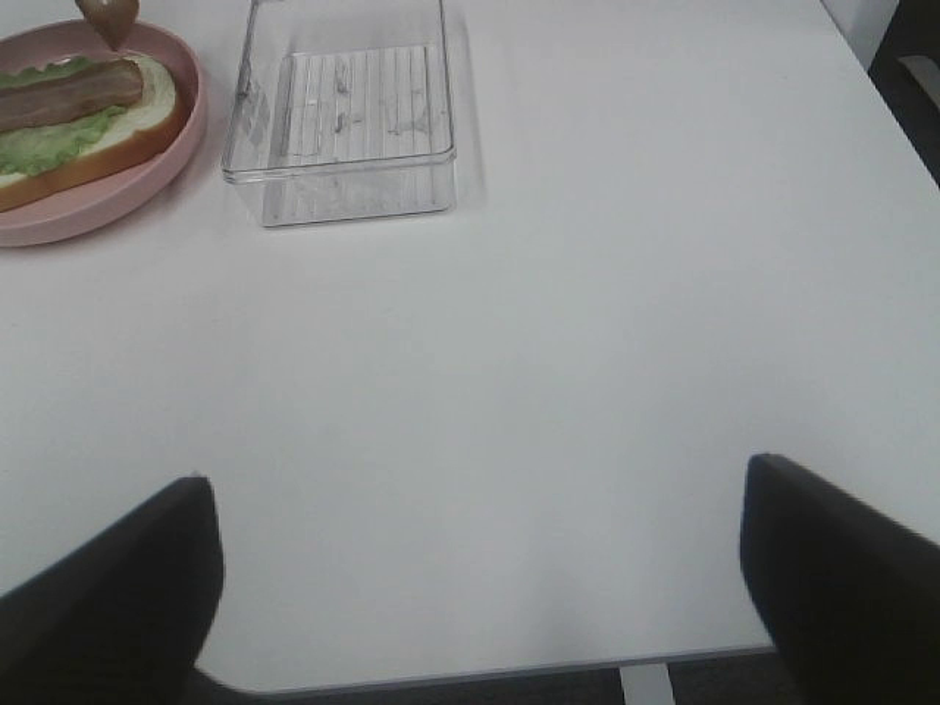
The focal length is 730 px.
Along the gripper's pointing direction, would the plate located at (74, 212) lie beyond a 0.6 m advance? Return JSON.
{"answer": false}
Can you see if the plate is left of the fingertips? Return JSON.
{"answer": true}
